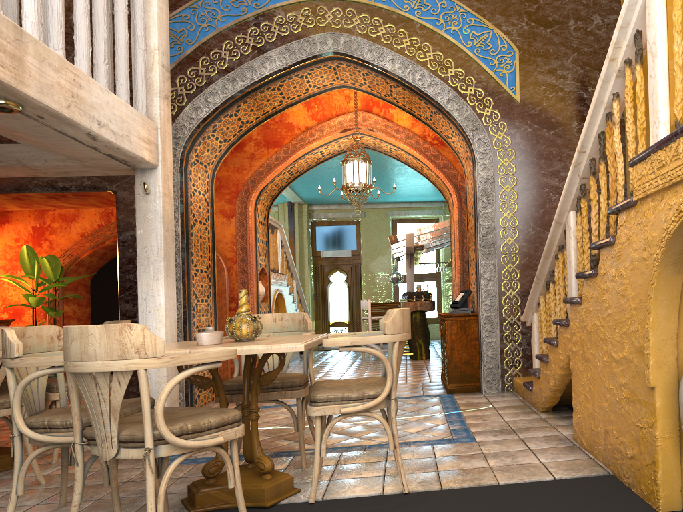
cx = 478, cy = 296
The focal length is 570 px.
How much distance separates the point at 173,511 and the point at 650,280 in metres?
3.13

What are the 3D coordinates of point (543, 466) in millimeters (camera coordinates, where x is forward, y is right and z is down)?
(4031, 481, 1204)

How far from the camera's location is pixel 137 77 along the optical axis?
465cm

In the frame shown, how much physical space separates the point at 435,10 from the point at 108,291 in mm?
7892

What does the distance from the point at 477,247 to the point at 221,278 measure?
5216mm

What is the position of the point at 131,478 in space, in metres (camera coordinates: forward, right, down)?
(4.23, -2.56, 1.35)

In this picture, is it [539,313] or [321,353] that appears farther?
[321,353]

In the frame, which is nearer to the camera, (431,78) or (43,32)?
(43,32)

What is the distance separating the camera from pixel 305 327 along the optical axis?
4787 millimetres

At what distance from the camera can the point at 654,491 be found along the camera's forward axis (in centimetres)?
315

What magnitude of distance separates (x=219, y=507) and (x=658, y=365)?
2726mm

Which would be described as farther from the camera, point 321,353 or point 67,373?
point 321,353

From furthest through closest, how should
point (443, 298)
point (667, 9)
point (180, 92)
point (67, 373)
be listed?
1. point (443, 298)
2. point (180, 92)
3. point (667, 9)
4. point (67, 373)

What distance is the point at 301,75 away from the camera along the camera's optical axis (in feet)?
24.3

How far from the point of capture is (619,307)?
360cm

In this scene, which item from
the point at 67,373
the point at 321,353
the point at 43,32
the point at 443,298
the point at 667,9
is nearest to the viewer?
the point at 67,373

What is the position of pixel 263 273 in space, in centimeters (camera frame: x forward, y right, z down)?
(1093, -415, -44)

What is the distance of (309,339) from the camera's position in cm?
357

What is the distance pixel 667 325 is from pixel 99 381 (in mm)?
2831

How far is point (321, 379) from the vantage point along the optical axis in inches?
377

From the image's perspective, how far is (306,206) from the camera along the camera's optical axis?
57.3 ft

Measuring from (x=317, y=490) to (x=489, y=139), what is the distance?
508cm

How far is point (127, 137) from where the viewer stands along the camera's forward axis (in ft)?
14.3
